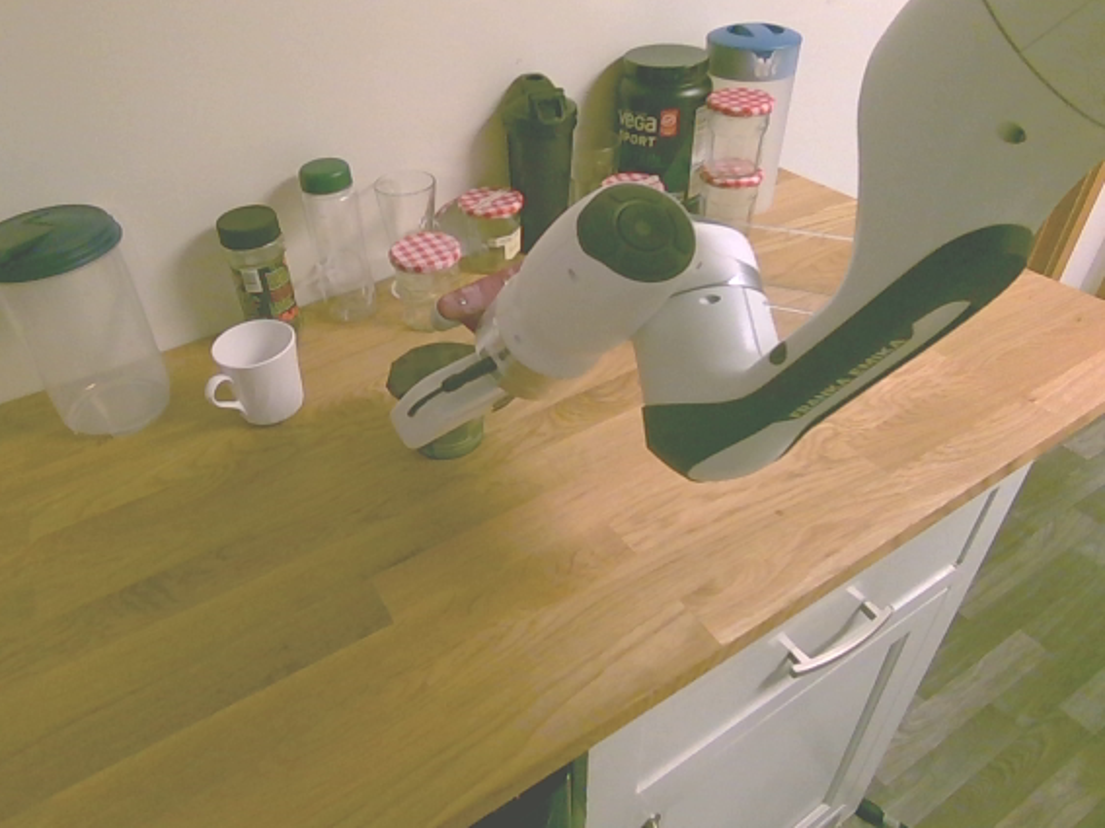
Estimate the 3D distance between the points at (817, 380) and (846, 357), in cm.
1.9
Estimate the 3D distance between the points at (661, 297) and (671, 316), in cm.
3.6
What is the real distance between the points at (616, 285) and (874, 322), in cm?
14.9
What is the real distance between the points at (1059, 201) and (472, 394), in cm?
36.2
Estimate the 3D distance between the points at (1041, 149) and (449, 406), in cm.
37.3
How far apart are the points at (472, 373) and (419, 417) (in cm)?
5.5
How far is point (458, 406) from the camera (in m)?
0.56
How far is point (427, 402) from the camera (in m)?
0.55
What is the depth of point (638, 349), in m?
0.49
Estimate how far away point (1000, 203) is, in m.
0.30
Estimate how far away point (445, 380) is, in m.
0.54
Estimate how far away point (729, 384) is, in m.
0.38
